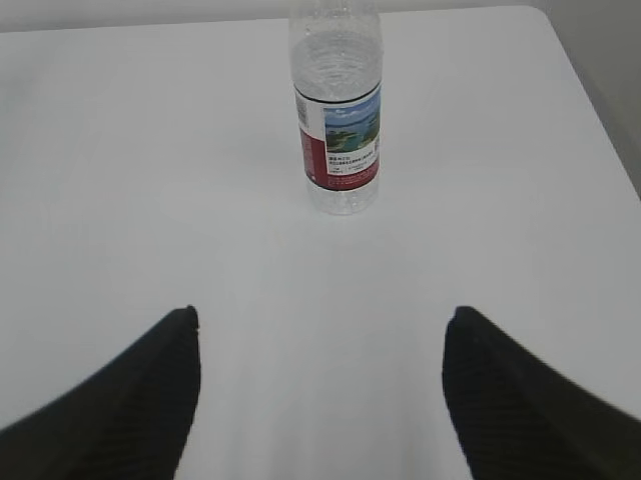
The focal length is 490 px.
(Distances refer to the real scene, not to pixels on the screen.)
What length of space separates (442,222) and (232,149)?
0.699 ft

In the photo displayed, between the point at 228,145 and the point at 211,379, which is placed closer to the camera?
the point at 211,379

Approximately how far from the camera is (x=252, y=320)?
365mm

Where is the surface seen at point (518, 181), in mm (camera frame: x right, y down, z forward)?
(172, -35, 436)

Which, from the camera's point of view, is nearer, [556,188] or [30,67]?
[556,188]

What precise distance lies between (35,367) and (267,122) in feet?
0.968

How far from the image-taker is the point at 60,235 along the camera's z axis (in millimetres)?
426

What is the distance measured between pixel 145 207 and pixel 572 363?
0.360 metres

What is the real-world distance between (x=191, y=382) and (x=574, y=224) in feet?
1.239

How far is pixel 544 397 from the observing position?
0.079 meters

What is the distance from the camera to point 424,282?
0.378 m

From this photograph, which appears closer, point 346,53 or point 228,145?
point 346,53

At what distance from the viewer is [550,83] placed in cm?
51.6

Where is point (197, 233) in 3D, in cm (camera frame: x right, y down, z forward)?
(-10.7, 1.1, 42.0)

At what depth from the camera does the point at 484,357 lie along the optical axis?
0.095 metres

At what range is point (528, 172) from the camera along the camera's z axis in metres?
0.442

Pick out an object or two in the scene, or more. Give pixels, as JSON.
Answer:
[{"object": "Nongfu Spring water bottle", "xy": [340, 120]}]

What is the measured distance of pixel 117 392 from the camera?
80 millimetres
